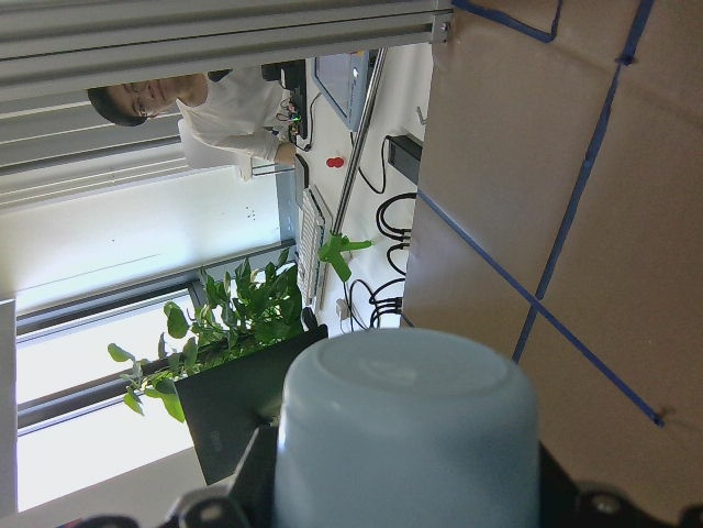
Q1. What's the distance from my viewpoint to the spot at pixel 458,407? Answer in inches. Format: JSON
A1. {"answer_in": 4.0}

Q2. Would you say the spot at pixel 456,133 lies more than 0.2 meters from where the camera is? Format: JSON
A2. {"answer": true}

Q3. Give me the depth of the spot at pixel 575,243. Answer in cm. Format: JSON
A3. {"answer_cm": 46.7}

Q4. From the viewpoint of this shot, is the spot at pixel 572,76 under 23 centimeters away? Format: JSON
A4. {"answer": false}

